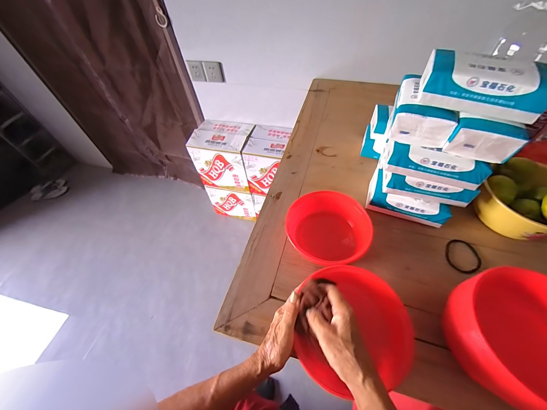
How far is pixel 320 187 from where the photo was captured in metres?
0.598

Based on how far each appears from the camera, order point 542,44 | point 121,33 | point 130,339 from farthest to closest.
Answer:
point 130,339 → point 121,33 → point 542,44

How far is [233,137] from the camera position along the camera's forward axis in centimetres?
116.5

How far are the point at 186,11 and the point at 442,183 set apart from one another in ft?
3.787

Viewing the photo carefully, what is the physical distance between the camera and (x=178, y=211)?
1662 mm

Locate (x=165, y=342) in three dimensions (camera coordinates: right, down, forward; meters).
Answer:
(-0.538, 0.684, 1.144)

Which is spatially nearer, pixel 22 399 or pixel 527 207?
pixel 527 207

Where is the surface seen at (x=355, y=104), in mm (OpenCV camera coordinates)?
(289, -355, 809)

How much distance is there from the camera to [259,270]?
46.9 cm

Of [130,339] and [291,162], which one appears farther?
[130,339]

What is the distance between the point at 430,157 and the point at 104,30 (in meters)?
1.413

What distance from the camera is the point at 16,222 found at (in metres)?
1.632

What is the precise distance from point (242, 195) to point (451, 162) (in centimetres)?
109.0

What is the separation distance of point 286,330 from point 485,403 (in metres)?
0.321

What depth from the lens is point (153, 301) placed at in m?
1.252

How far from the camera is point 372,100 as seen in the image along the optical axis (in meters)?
0.808

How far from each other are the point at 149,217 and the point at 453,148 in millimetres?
1760

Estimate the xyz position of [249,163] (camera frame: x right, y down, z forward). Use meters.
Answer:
(-0.119, -0.207, 1.141)

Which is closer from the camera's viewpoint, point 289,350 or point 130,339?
point 289,350

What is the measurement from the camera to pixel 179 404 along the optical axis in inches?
11.84

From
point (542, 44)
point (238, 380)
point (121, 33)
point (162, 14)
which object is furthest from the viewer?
point (121, 33)

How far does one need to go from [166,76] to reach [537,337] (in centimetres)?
151.2

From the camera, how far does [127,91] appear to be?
1.286 m
